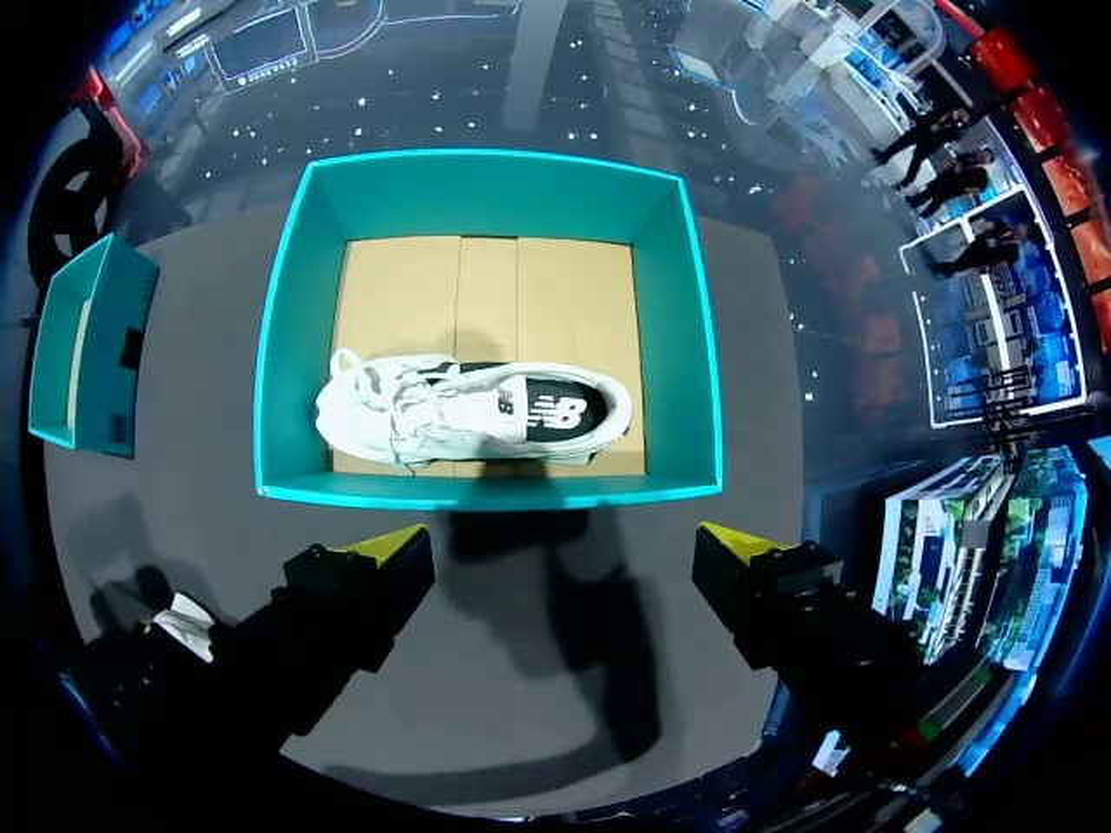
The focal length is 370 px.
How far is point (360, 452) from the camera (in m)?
0.296
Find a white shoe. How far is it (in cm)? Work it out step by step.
Pixel: (471, 413)
Opposite edges: (470, 460), (476, 368)
Size in pixels = √((476 - 470)² + (460 - 368)²) = 92 px
Physical size ≈ 7.4 cm
Distance from the camera = focal length × physical size / size in pixels = 370 × 7.4 / 92 = 29.8 cm
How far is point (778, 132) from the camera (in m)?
0.599
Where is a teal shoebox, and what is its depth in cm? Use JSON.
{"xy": [287, 347], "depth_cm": 24.6}
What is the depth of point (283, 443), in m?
0.240
